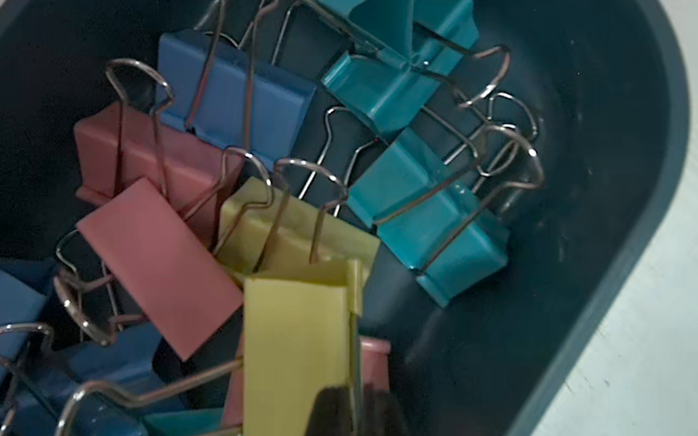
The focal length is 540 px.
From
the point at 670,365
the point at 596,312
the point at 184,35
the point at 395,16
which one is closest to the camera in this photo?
the point at 596,312

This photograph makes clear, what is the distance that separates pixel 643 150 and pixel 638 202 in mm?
15

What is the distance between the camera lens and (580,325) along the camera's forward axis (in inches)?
5.29

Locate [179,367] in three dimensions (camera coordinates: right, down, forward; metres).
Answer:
(-0.058, 0.046, 0.197)

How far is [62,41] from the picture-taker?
0.149 metres

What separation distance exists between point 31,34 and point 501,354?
0.151 metres

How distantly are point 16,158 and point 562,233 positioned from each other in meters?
0.168

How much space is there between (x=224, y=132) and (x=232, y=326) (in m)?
0.062

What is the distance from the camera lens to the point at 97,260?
0.643 ft

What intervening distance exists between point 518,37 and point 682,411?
0.136 meters

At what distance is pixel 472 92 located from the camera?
19.1cm

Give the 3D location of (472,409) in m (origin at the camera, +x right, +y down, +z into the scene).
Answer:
(0.033, 0.046, 0.154)

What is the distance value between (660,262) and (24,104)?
0.710ft

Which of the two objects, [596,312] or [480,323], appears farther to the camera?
[480,323]

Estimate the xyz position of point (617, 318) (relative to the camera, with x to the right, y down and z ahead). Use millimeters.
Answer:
(96, 32, 200)

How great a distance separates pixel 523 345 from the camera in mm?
150

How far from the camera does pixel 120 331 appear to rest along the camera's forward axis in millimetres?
192

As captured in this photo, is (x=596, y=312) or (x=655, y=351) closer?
(x=596, y=312)

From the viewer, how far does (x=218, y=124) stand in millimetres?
181

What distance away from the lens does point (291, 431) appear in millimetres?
99

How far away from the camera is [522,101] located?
19.2 cm

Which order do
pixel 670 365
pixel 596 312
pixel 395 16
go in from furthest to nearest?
pixel 670 365, pixel 395 16, pixel 596 312

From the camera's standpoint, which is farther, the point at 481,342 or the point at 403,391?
the point at 403,391
